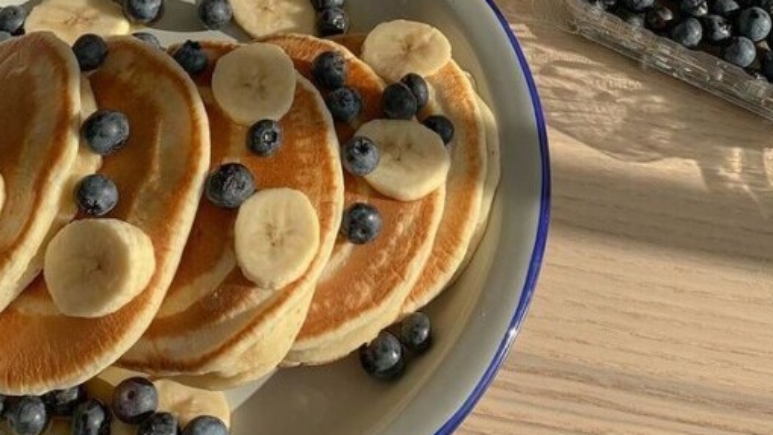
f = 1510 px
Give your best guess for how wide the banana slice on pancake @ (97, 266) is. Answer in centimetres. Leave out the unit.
3.5
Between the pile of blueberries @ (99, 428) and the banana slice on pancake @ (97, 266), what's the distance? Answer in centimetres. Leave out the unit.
5.9
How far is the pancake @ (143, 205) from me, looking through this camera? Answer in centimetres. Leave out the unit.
48.3
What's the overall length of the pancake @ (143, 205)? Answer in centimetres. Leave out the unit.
11.4
